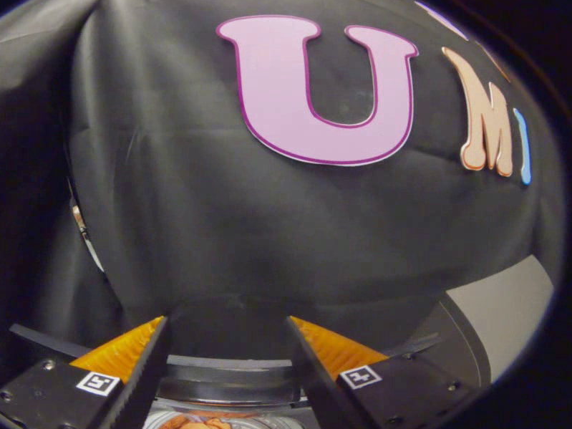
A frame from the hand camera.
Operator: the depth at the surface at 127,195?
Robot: It's roughly 29.1 centimetres from the lens.
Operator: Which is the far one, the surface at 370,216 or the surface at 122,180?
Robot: It's the surface at 370,216.
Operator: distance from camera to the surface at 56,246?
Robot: The camera is 22.0 centimetres from the surface at 56,246.
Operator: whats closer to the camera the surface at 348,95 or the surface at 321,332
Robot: The surface at 321,332 is nearer the lens.
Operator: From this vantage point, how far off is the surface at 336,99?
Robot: I'd say 29.2 centimetres.
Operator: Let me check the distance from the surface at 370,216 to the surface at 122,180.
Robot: Somewhere around 38.9 centimetres.
